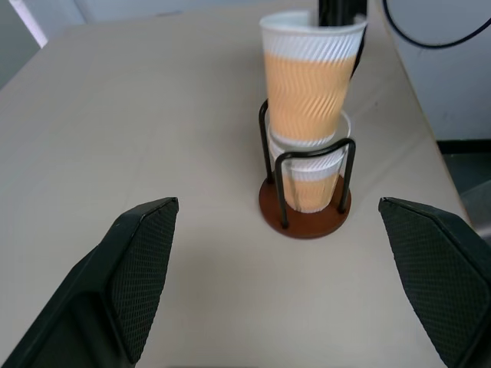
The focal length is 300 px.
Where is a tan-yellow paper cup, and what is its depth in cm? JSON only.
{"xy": [309, 57], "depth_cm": 19.4}
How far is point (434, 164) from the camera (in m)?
0.351
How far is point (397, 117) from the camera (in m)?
0.404
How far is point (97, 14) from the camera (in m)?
0.867
